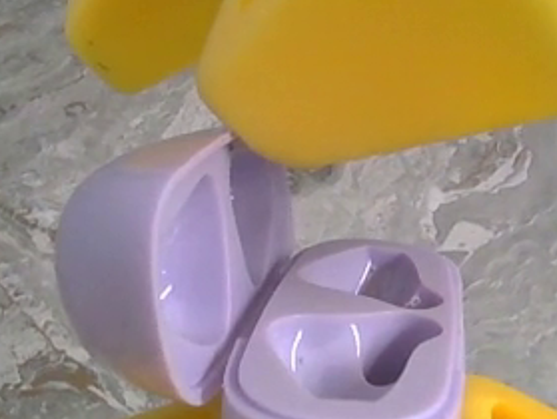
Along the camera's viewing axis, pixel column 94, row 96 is 47.1 centimetres out.
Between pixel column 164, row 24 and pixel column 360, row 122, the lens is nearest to pixel column 360, row 122.
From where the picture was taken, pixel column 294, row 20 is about 7.0 centimetres away.
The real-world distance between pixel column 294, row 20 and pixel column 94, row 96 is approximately 41.8 centimetres.
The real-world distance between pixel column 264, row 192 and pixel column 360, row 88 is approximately 2.2 centimetres.
